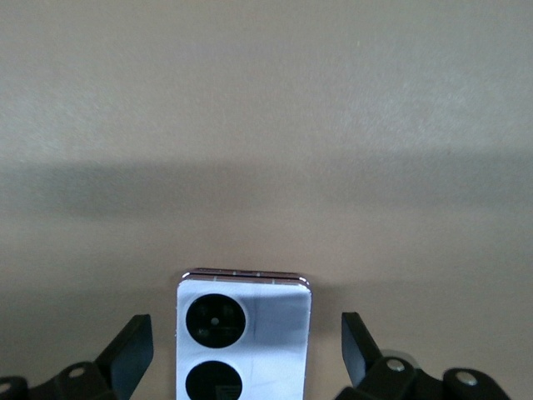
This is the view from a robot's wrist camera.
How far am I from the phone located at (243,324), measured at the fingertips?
1.2 cm.
